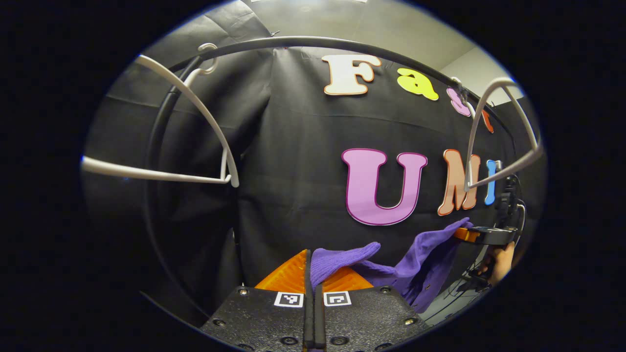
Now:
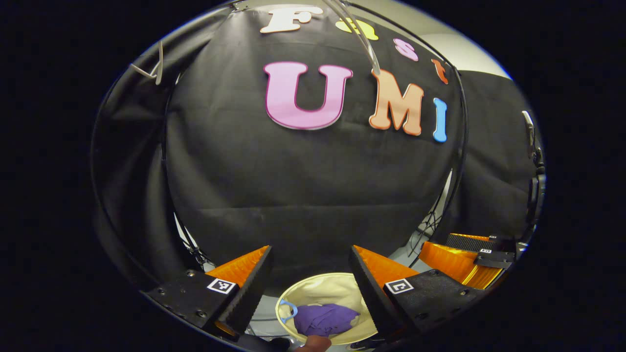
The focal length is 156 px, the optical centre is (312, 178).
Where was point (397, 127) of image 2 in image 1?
[458, 208]
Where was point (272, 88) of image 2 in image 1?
[353, 183]
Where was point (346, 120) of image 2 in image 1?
[417, 211]
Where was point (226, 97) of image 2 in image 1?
[307, 192]
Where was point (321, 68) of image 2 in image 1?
[399, 157]
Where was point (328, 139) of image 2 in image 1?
[400, 228]
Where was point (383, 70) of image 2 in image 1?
[451, 149]
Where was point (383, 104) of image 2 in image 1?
[450, 191]
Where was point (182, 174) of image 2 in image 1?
[258, 262]
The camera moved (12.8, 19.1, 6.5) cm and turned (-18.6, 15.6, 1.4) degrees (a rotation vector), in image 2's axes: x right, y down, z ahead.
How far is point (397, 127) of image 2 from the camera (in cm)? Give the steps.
Match in image 1: (458, 208)
Lens distortion: too large to triangulate
Depth by eye: about 53.4 cm
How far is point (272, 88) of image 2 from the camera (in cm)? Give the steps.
Match in image 1: (353, 183)
Lens distortion: too large to triangulate
Depth by eye: about 41.3 cm
